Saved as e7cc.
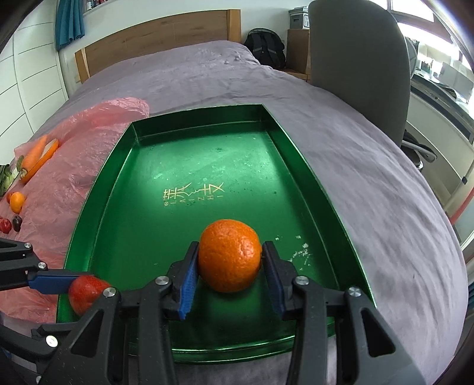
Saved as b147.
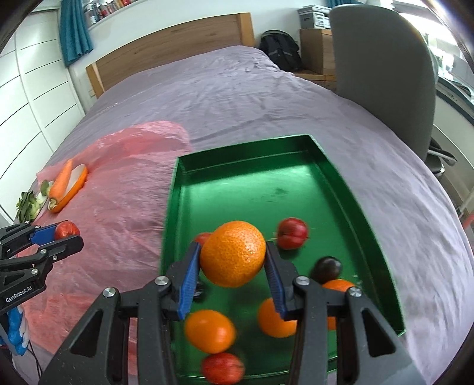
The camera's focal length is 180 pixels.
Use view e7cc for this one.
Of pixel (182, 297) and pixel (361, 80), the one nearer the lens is pixel (182, 297).
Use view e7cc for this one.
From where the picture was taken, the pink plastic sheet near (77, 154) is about 23.7cm away.
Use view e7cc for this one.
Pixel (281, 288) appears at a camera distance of 7.2cm.
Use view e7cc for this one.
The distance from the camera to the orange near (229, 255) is 9.3cm.
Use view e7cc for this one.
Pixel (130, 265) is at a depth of 12.8cm.
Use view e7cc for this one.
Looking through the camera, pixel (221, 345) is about 9.0cm away.
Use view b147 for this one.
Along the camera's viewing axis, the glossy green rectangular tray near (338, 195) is 20.5cm out.
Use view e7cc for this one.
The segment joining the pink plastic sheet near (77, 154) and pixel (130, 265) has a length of 26.4cm.
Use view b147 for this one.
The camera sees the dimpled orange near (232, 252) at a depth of 9.8cm.
